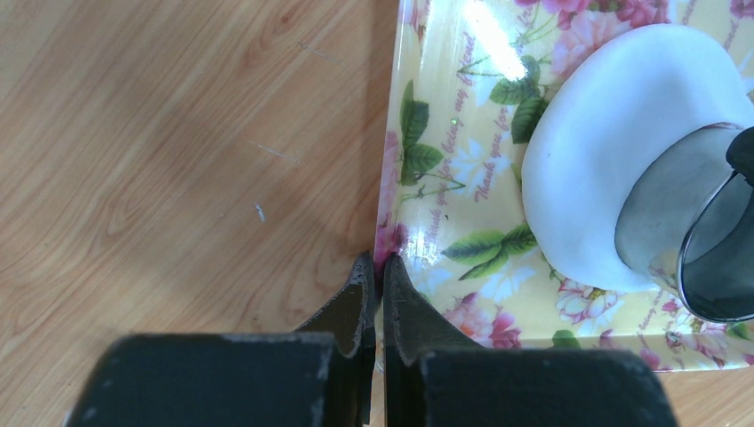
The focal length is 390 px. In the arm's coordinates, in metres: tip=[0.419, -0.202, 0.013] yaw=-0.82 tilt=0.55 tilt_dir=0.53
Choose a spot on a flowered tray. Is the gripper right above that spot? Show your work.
Flowered tray: at (491, 52)
Going straight down, the gripper lands at: (379, 260)
Error right in the picture ~ 0.036 m
Error up in the picture ~ 0.076 m
Picture right, in the arm's axes = (cos(yaw), sin(yaw)) = (cos(-0.82), sin(-0.82)) = (0.682, -0.731)
Picture up, in the arm's axes = (-sin(yaw), cos(yaw)) = (0.731, 0.682)
Move = error right * picture right + error up * picture up = 0.036 * (0.682, -0.731) + 0.076 * (0.731, 0.682) = (0.080, 0.026) m
Goal = tip + move = (0.419, -0.202) + (0.080, 0.026) = (0.499, -0.176) m
Distance to move = sqrt(0.080**2 + 0.026**2) = 0.084 m
Lined up (within 0.02 m)? 0.084 >= 0.02, so no
